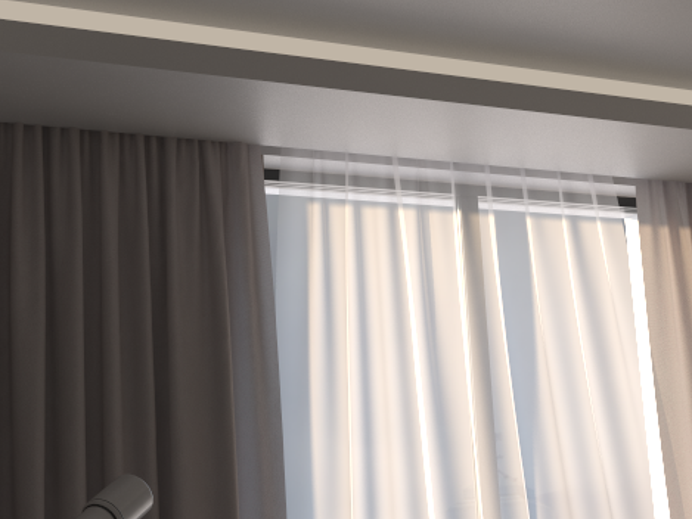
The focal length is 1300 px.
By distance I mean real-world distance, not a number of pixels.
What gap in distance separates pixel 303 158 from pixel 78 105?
79 centimetres

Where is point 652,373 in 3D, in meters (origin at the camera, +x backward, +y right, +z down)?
(-4.71, 1.13, 0.43)

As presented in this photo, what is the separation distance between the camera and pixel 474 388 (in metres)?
4.52

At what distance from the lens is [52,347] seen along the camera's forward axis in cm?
399

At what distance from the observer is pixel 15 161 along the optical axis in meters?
4.05

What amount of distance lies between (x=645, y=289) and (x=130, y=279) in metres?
1.89

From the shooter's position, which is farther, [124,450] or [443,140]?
[443,140]

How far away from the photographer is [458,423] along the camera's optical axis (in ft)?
14.3

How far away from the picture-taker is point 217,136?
14.0 feet

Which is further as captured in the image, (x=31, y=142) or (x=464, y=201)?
(x=464, y=201)

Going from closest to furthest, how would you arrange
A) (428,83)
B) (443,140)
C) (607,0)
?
(607,0), (428,83), (443,140)

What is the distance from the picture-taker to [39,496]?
3.79 meters

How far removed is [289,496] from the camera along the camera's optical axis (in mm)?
4142

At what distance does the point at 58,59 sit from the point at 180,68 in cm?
32

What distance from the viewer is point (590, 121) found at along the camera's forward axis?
4.23 metres

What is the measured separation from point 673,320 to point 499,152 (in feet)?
3.14

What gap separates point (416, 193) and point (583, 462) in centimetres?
112

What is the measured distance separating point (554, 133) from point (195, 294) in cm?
128

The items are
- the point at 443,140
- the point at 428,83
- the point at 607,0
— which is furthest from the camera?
the point at 443,140

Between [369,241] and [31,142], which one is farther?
[369,241]

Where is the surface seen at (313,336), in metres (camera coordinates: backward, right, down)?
(-4.32, -0.10, 0.25)

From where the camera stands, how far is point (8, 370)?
396 cm

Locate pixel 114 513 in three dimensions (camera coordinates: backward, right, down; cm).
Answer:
(-336, -56, 63)
